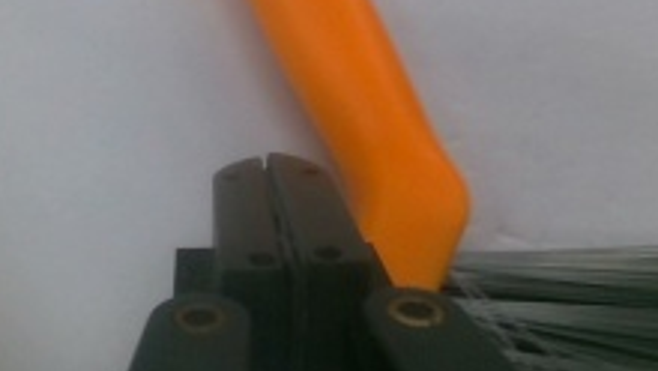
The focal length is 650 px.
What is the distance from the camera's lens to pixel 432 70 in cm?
15.4

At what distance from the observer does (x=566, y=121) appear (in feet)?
0.50

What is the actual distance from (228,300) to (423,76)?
9.3 cm

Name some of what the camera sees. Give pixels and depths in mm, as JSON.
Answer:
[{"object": "brush", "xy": [339, 67], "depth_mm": 125}]

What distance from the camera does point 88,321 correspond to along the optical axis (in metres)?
0.12

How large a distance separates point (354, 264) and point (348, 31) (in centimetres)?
6.4

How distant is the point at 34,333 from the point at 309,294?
6.3cm

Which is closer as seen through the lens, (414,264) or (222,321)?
(222,321)

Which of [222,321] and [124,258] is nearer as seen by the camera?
[222,321]

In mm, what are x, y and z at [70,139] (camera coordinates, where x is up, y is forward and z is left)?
(10, 133, 56)

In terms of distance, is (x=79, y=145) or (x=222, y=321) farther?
(x=79, y=145)

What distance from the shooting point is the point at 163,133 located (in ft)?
0.45

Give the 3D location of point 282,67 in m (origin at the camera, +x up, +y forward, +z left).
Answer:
(0.026, 0.144, 0.011)

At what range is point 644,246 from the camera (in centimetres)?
13.9

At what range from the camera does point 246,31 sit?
152 mm

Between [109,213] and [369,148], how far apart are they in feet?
0.17

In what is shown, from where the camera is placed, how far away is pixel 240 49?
15.0cm

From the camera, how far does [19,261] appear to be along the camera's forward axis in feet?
0.39
